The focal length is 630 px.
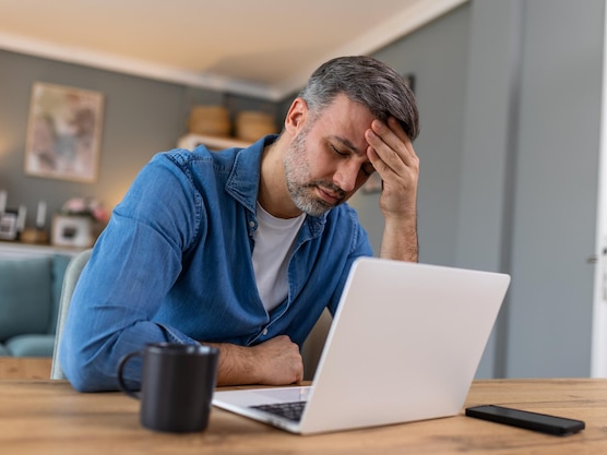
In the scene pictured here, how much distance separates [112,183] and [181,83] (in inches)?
43.0

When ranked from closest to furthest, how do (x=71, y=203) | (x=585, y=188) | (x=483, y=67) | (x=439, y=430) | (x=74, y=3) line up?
(x=439, y=430), (x=585, y=188), (x=483, y=67), (x=74, y=3), (x=71, y=203)

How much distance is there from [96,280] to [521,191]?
259 cm

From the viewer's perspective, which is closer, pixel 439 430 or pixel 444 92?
pixel 439 430

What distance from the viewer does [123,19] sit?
4.49 meters

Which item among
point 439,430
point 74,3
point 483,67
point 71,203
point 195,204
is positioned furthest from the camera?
point 71,203

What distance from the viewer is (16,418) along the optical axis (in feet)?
2.03

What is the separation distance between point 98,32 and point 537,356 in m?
3.82

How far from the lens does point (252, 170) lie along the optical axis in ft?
3.94

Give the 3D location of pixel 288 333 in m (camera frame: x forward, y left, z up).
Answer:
(1.29, 0.03, -0.22)

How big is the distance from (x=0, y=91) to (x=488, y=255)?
4.03m

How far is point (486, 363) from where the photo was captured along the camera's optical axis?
3106mm

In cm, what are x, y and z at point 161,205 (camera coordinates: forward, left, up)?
(101, 23, 3)

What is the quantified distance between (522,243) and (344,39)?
2265mm

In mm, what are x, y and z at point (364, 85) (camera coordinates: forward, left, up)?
(1114, -106, 249)

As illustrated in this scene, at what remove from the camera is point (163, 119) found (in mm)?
5656

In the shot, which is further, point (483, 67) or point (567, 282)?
point (483, 67)

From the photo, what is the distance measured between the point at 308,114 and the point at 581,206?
1952 mm

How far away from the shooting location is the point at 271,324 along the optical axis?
3.99 feet

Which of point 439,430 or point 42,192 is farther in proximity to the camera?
point 42,192

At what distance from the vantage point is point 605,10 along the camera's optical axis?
2767mm

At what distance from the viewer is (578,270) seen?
2.74 meters

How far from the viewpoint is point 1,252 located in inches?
184
